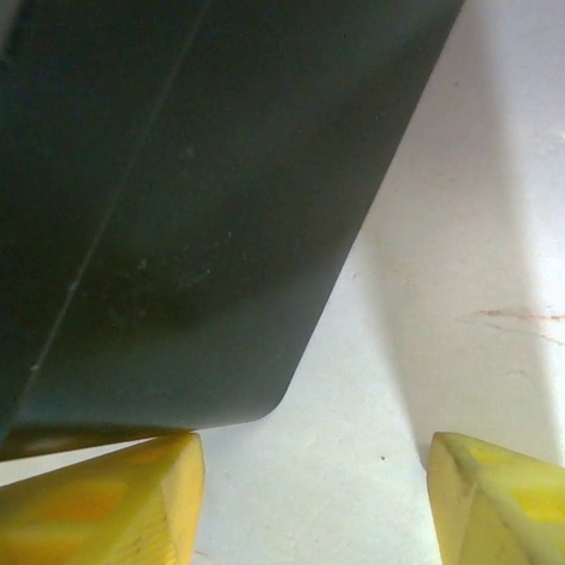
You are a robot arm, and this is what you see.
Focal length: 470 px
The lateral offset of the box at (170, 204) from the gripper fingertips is 1.8 cm left.
